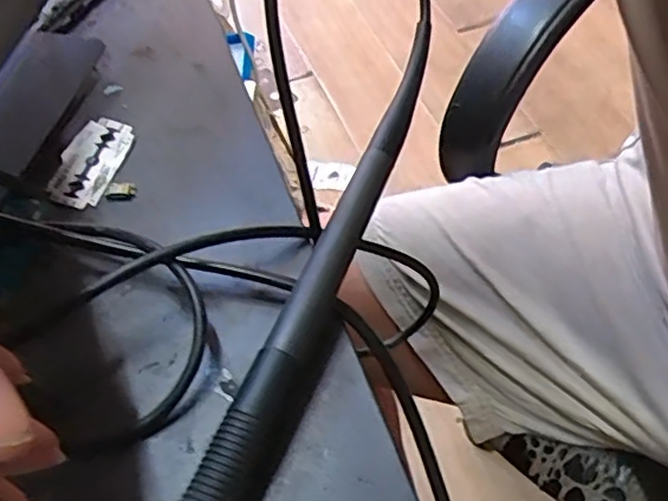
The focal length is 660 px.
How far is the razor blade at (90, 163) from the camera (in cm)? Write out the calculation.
Opposite edges: (114, 120), (65, 206)
Actual span ≈ 3.6 cm
Apparent span = √((114 - 65)² + (206 - 120)²) = 99 px
Distance = focal length · actual span / apparent span = 660 · 3.6 / 99 = 24.0 cm
